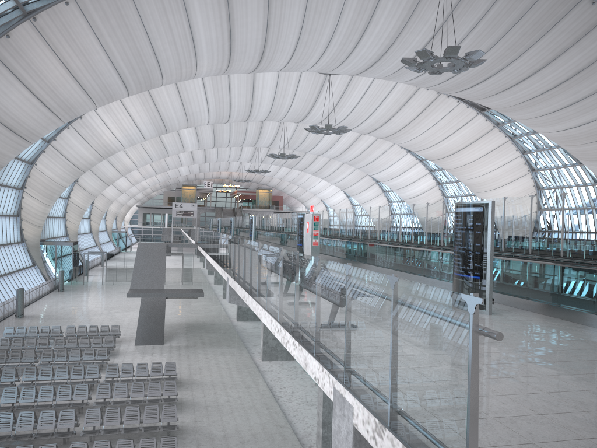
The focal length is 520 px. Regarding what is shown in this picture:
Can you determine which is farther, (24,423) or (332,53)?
(332,53)

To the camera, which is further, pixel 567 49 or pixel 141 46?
pixel 567 49

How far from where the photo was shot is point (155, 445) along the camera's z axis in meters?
13.0

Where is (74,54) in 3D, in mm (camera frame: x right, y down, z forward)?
(-10934, -8283, 25285)

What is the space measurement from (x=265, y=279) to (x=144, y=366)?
13444mm

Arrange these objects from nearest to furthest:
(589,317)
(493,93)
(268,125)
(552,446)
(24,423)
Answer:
(552,446) → (589,317) → (24,423) → (493,93) → (268,125)

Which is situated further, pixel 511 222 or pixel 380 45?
pixel 380 45

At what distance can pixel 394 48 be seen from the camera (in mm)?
31233

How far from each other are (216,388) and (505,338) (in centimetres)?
1521

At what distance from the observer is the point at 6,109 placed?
1015 inches

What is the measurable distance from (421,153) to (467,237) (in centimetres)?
4907

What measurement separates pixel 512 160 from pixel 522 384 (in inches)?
2015

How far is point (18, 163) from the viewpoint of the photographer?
3919 centimetres

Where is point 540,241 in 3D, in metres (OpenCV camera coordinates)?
(5.23, 0.38, 11.17)

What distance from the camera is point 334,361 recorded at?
4.78 m

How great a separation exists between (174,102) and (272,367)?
92.0 ft

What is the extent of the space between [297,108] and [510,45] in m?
21.9

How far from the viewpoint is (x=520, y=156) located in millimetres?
50815

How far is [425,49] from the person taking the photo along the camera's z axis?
23.2 meters

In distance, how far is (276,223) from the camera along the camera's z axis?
3971 cm

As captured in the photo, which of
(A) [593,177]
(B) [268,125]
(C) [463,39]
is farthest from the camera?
(B) [268,125]

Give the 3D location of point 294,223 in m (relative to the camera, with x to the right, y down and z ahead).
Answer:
(-0.25, -0.02, 33.91)

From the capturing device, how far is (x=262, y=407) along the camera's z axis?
18.0 m
